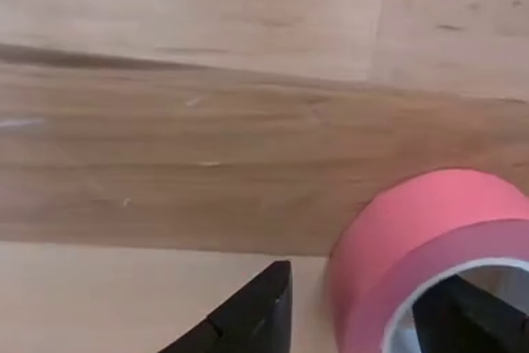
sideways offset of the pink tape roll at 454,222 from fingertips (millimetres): right by 21
